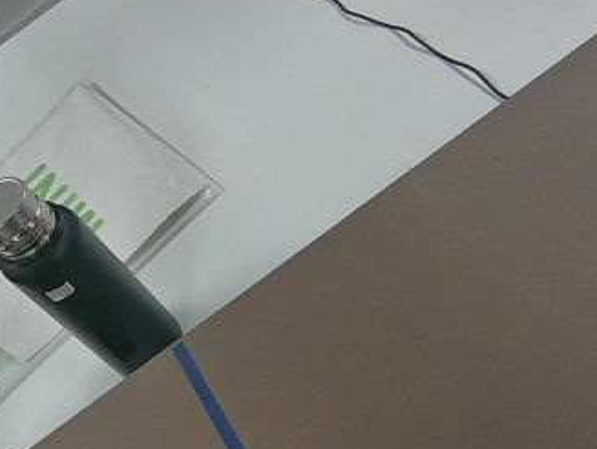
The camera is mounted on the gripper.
In terms of distance to the camera, which is greater: the surface at (x=112, y=148) or the surface at (x=355, y=163)? Tell me briefly.
The surface at (x=112, y=148), by depth.
In terms of distance to the camera, which is greater: the surface at (x=8, y=135) or the surface at (x=506, y=55)? Tell me briefly.
The surface at (x=8, y=135), by depth.
In terms of distance to the camera, which is greater: the surface at (x=68, y=20) or the surface at (x=565, y=26)? Tell me briefly.
The surface at (x=68, y=20), by depth.
